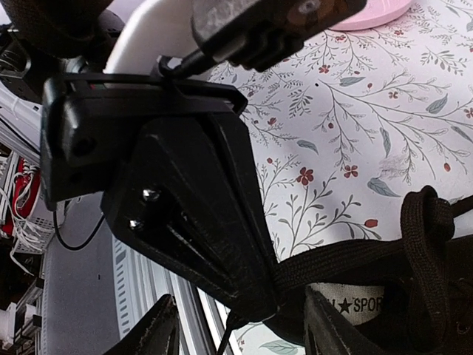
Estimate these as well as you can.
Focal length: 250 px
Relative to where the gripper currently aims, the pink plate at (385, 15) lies 20 centimetres to the right and 18 centimetres up.
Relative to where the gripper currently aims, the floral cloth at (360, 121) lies 13 centimetres to the right and 4 centimetres up.
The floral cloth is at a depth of 23 centimetres.
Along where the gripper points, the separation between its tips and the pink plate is 26 centimetres.
